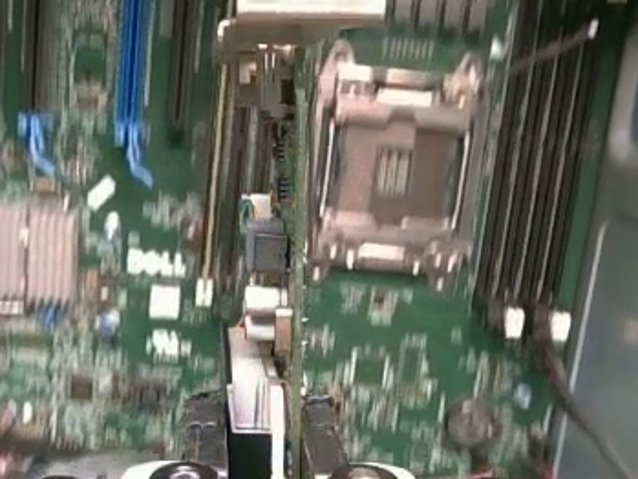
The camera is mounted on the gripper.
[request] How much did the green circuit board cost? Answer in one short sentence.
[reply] I can't tell its price from the photo.
[request] Checking: how far is the CPU socket seen at column 392, row 158 from my camera right now?
[reply] About 32.0 cm.
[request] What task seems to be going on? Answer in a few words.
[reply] Handling a computer expansion card
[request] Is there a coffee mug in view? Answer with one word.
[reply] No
[request] How far off is the spot at column 406, row 412 from whoever took this picture?
[reply] About 34.9 cm.
[request] Less than 80 cm from the camera: is that where the spot at column 315, row 306 is? Answer yes or no.
[reply] Yes.
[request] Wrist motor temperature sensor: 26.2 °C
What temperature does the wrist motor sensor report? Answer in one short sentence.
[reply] The wrist motor sensor reports 26.2 °C.
